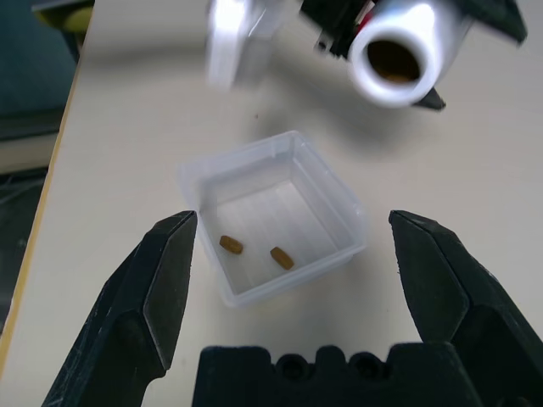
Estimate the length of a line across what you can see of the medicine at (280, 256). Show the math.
Real span ≈ 1.9 cm
Endpoints: (273, 249), (291, 267)
Span in the image = √((291 - 273)² + (267 - 249)²) = 25 px
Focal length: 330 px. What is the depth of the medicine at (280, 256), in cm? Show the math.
Distance = focal length · real span / span in the image = 330 · 1.9 / 25 = 25.1 cm
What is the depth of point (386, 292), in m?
0.232
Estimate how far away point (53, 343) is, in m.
0.209
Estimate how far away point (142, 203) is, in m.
0.291
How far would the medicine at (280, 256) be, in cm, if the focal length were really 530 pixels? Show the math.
Distance = focal length · real span / span in the image = 530 · 1.9 / 25 = 40.3 cm
